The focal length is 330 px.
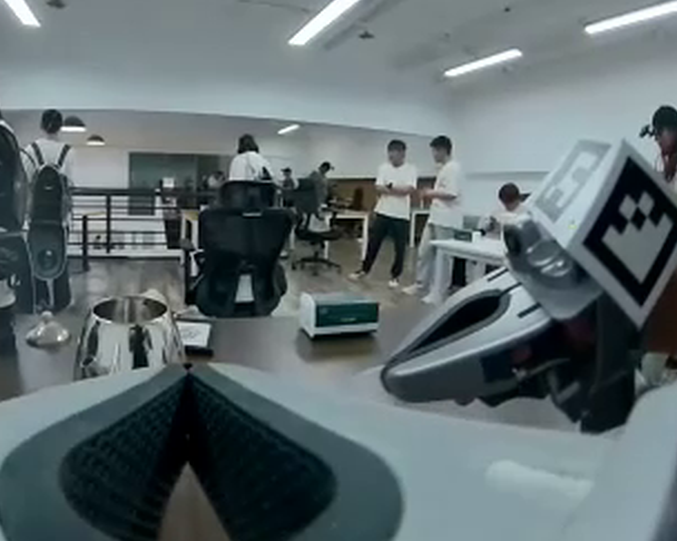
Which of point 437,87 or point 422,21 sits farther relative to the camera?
point 437,87

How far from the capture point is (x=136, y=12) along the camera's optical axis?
3.137m

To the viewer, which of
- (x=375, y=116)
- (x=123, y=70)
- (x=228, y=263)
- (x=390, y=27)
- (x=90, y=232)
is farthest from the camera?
(x=375, y=116)

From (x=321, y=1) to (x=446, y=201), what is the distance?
118.79 inches

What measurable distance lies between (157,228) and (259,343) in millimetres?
4597

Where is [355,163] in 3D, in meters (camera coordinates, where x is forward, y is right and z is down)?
(6.028, 0.361, -1.855)

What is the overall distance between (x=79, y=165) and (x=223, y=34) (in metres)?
3.084

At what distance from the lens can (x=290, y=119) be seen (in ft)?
15.552

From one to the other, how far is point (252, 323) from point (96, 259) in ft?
13.929

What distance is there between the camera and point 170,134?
4464 mm

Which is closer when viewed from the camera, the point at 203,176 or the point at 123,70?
the point at 123,70

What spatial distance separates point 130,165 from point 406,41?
477.2cm

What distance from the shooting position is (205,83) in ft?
13.013

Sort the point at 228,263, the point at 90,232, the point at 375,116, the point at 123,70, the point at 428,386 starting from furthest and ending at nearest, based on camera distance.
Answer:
the point at 375,116 > the point at 90,232 > the point at 123,70 > the point at 228,263 > the point at 428,386

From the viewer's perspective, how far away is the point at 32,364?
430 mm

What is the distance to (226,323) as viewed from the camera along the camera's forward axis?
798 mm

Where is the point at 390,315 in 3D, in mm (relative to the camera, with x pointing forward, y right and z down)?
(998, 144, 122)

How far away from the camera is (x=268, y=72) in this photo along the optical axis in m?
4.399

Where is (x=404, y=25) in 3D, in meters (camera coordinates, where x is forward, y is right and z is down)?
(4.296, 1.199, -3.326)

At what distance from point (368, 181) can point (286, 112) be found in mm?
2072

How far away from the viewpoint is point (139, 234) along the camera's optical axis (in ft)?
14.282

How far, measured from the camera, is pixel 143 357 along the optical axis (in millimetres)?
340
